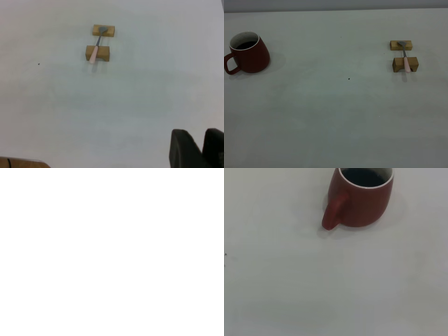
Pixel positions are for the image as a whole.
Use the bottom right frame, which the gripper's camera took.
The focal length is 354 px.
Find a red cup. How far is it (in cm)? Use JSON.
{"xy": [360, 193], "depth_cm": 49.3}
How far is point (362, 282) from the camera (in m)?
0.518
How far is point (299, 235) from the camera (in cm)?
55.4
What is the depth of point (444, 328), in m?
0.487
